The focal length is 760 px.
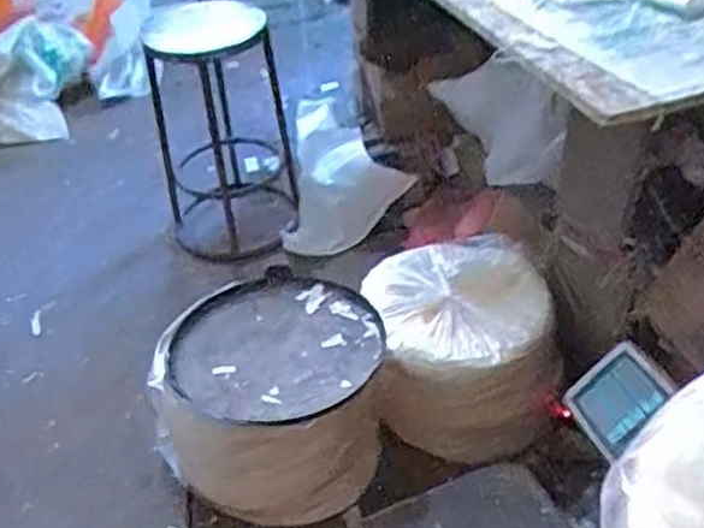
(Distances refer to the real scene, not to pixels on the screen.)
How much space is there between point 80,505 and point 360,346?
0.706m

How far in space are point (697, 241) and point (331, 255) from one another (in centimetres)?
108.1

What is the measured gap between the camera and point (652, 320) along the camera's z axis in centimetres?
137.8

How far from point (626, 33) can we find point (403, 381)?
0.682 metres

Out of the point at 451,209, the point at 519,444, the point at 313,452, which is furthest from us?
the point at 451,209

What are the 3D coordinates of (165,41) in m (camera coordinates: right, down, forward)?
(-0.536, -0.638, 2.177)

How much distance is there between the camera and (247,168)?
97.13 inches

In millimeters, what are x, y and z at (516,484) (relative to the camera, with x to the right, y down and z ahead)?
(299, 402, 1386)

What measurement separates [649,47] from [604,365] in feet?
1.601

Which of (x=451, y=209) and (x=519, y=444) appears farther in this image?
(x=451, y=209)

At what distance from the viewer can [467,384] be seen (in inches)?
56.22

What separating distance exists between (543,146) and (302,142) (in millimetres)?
847

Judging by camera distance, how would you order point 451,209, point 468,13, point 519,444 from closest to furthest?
1. point 468,13
2. point 519,444
3. point 451,209

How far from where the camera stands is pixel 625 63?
1069mm

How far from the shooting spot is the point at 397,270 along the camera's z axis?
5.202 ft

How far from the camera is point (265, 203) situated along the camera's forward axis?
2.174 metres

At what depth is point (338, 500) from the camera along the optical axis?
1.450m

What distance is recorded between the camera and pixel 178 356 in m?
1.406

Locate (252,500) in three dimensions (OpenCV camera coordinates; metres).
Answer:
(-0.187, 0.444, 1.401)

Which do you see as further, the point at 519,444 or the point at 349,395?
the point at 519,444

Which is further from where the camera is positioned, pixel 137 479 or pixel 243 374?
pixel 137 479

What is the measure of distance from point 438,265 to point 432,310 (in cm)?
12.2

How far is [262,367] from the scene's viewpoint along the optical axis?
4.540 feet
